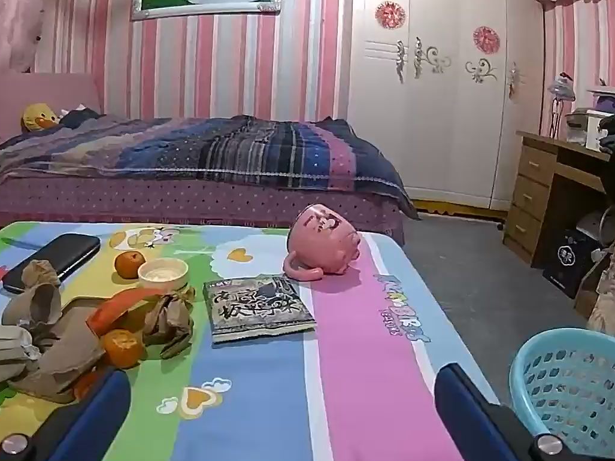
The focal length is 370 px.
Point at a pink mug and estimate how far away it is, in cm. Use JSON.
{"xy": [324, 242], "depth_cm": 44.3}
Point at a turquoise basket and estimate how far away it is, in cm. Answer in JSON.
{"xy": [583, 393], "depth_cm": 32.2}
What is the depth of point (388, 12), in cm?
205.6
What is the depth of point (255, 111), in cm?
297.2
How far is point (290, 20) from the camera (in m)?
2.630
